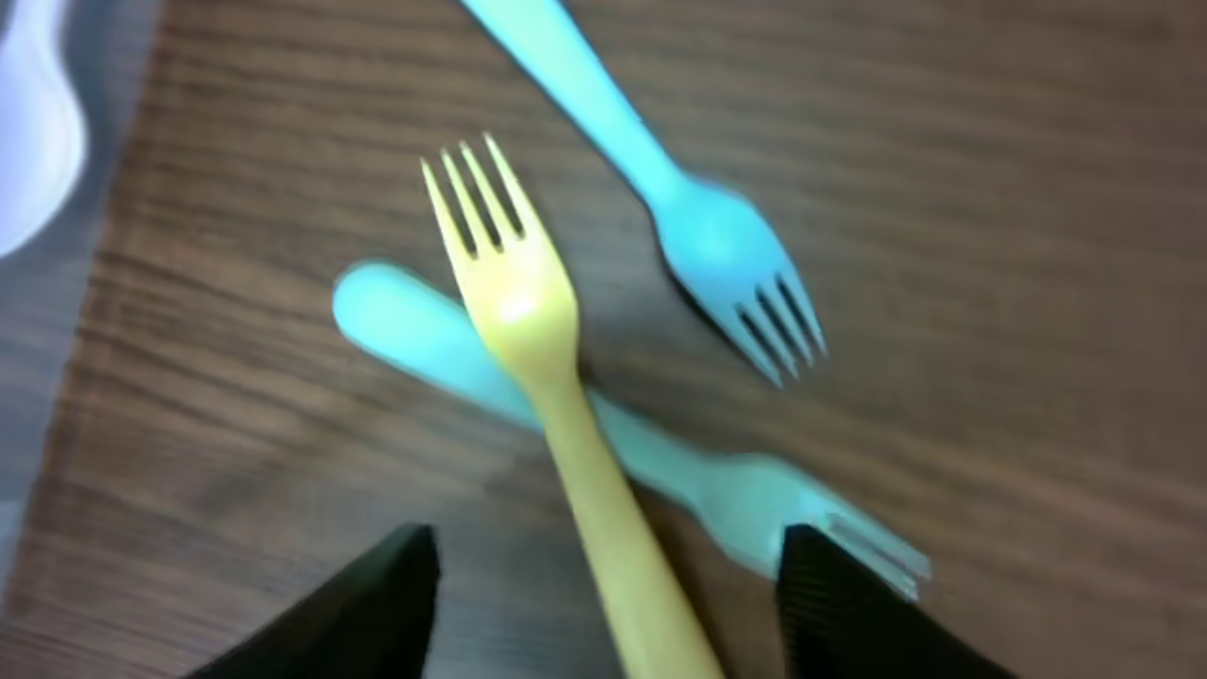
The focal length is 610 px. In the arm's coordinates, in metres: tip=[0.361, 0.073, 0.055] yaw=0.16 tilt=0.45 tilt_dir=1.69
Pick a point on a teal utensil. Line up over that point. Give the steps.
Teal utensil: pixel (747, 493)
Where the gripper would land: (594, 489)
Gap right in the picture ≈ 0.038 m
Gap up in the picture ≈ -0.002 m
Picture right, in the arm's axes = (cos(yaw), sin(yaw)) = (cos(0.16), sin(0.16)) = (0.987, 0.159)
Picture up, in the arm's axes = (-sin(yaw), cos(yaw)) = (-0.159, 0.987)
Move = gap right × picture right + gap up × picture up = 0.038 × (0.987, 0.159) + (-0.002) × (-0.159, 0.987) = (0.038, 0.004) m
Target = tip + move = (0.361, 0.073) + (0.038, 0.004) = (0.399, 0.077) m
Distance to move = √(0.038² + 0.004²) = 0.038 m
Already lined up (within 0.02 m)? 0.038 ≥ 0.02, so no
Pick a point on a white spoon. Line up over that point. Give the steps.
White spoon: pixel (44, 134)
Where the gripper would land: (594, 489)
Gap right in the picture ≈ -0.147 m
Gap up in the picture ≈ 0.089 m
Picture right, in the arm's axes = (cos(yaw), sin(yaw)) = (cos(0.16), sin(0.16)) = (0.987, 0.159)
Picture up, in the arm's axes = (-sin(yaw), cos(yaw)) = (-0.159, 0.987)
Move = gap right × picture right + gap up × picture up = -0.147 × (0.987, 0.159) + 0.089 × (-0.159, 0.987) = (-0.159, 0.064) m
Target = tip + move = (0.361, 0.073) + (-0.159, 0.064) = (0.202, 0.137) m
Distance to move = √((-0.159)² + 0.064²) = 0.171 m
Already lined up (within 0.02 m)? 0.171 ≥ 0.02, so no
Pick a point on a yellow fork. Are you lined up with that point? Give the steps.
Yellow fork: pixel (513, 281)
Where the gripper would land: (594, 489)
Gap right in the picture ≈ -0.019 m
Gap up in the picture ≈ 0.049 m
Picture right, in the arm's axes = (cos(yaw), sin(yaw)) = (cos(0.16), sin(0.16)) = (0.987, 0.159)
Picture up, in the arm's axes = (-sin(yaw), cos(yaw)) = (-0.159, 0.987)
Move = gap right × picture right + gap up × picture up = -0.019 × (0.987, 0.159) + 0.049 × (-0.159, 0.987) = (-0.027, 0.045) m
Target = tip + move = (0.361, 0.073) + (-0.027, 0.045) = (0.334, 0.118) m
Distance to move = √((-0.027)² + 0.045²) = 0.052 m
Lined up (within 0.02 m)? 0.052 ≥ 0.02, so no
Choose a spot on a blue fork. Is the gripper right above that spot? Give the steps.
Blue fork: pixel (723, 248)
Where the gripper would land: (594, 489)
Gap right in the picture ≈ 0.031 m
Gap up in the picture ≈ 0.058 m
Picture right, in the arm's axes = (cos(yaw), sin(yaw)) = (cos(0.16), sin(0.16)) = (0.987, 0.159)
Picture up, in the arm's axes = (-sin(yaw), cos(yaw)) = (-0.159, 0.987)
Move = gap right × picture right + gap up × picture up = 0.031 × (0.987, 0.159) + 0.058 × (-0.159, 0.987) = (0.021, 0.062) m
Target = tip + move = (0.361, 0.073) + (0.021, 0.062) = (0.382, 0.135) m
Distance to move = √(0.021² + 0.062²) = 0.065 m
Lined up (within 0.02 m)? 0.065 ≥ 0.02, so no
